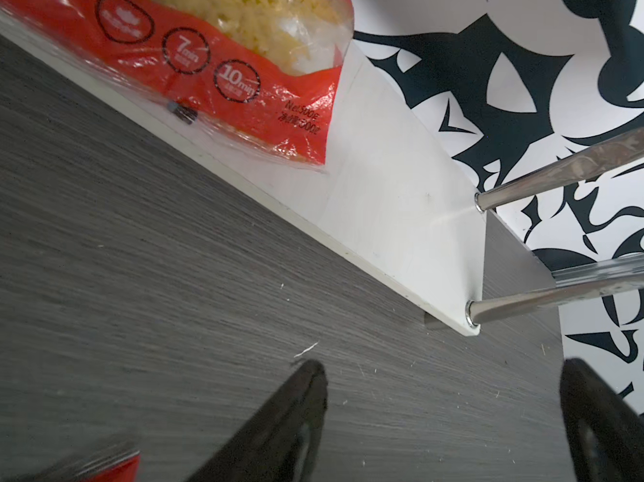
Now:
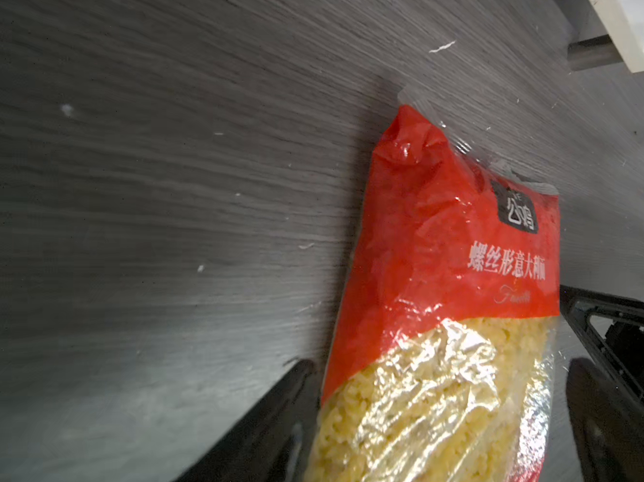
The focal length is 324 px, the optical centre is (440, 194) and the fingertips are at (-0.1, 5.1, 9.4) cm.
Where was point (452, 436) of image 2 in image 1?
out of view
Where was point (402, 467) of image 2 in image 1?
out of view
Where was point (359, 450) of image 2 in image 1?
out of view
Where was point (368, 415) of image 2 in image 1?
out of view
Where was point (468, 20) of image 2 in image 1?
[330, 324]
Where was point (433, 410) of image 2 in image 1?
out of view
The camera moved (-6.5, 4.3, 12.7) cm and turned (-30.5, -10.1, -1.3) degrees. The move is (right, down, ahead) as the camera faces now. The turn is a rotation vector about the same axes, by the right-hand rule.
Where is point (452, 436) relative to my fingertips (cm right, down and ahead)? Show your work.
Same point in image 1: out of view, so can't triangulate
Depth ≈ 15.3 cm
Right of the camera ≈ 0.5 cm
Down from the camera ≈ 10.7 cm
Offset = (right, down, depth) − fingertips = (0.5, 10.7, 15.3) − (-0.1, 5.1, 9.4) = (0.6, 5.6, 5.9) cm
Would closing now pinch that exact spot? no
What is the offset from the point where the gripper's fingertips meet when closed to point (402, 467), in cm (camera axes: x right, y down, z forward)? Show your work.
Same point in image 1: out of view, so can't triangulate
Depth ≈ 13.5 cm
Right of the camera ≈ -1.6 cm
Down from the camera ≈ 10.7 cm
Offset = (right, down, depth) − fingertips = (-1.6, 10.7, 13.5) − (-0.1, 5.1, 9.4) = (-1.5, 5.6, 4.1) cm
Would closing now pinch that exact spot? no
